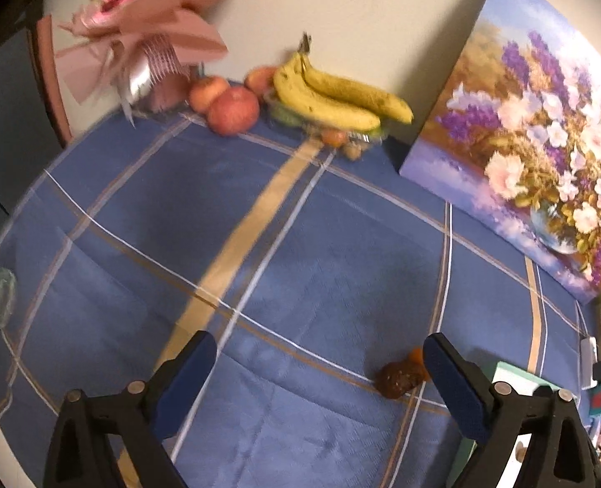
<question>Is the surface at (486,390) more in the foreground than the surface at (319,149)?</question>
<answer>yes</answer>
<question>how far the surface at (319,149) from the surface at (514,166)
Use mm. Number only.</question>
<answer>299</answer>
<question>Which object has the greater depth, the surface at (157,231) or the surface at (236,178)?</question>
<answer>surface at (236,178)</answer>
<question>Give me the direct distance from the surface at (303,296) to the surface at (322,158). Use mm. Number only.</question>
<answer>204</answer>
